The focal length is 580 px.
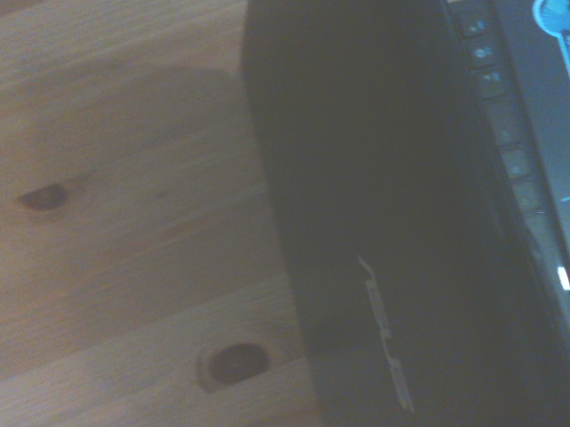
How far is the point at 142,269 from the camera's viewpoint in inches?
12.33

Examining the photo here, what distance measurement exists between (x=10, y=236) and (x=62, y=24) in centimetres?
12.4

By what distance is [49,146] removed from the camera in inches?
12.71

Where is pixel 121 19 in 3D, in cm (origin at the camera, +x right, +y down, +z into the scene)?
(-9.4, -11.2, 33.4)

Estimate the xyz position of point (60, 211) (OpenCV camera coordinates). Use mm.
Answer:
(-123, -1, 317)

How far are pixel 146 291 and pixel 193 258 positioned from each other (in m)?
0.031

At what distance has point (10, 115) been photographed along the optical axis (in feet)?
1.067

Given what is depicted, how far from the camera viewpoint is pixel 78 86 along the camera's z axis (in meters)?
0.328

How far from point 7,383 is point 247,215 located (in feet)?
0.504

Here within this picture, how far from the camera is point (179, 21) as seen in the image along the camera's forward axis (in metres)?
0.334

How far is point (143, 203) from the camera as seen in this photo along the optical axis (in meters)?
0.319

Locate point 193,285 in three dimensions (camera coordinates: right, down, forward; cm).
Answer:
(-4.9, 3.9, 31.2)

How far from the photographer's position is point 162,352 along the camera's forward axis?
1.006 ft

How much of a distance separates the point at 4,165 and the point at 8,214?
0.028 meters

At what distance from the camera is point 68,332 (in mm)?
308

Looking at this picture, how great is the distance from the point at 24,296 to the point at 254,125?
0.155m

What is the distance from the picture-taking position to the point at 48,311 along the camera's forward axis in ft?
1.015

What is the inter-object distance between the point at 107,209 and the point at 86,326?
0.064m
